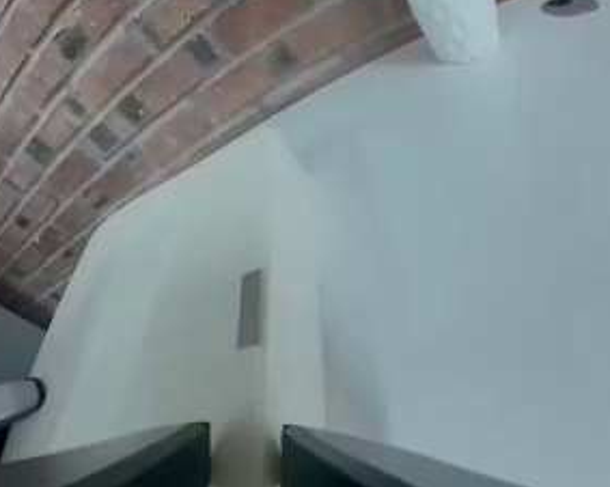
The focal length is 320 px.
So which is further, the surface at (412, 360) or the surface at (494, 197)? the surface at (494, 197)
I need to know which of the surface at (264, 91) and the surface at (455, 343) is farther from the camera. the surface at (264, 91)
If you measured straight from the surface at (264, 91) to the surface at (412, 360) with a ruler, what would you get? 0.349 m
